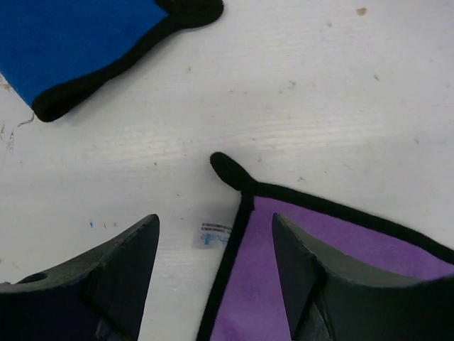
**Question:** Give the lateral move that would center the gripper on the small printed sticker at 210,236. [centimetres]
**Answer:** Left 0.7 cm.

**Question:** What is the remaining forward travel for the fingers to reach the blue towel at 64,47 (centimetres)?
**Answer:** 10.7 cm.

**Question:** How far is the small printed sticker at 210,236 beyond where the jaws currently end, along the gripper axis (centimetres)?
**Answer:** 2.0 cm.

**Question:** In the left-right direction, how far is the blue towel from the fingers (centimetres)?
**Answer:** Left 10.5 cm.

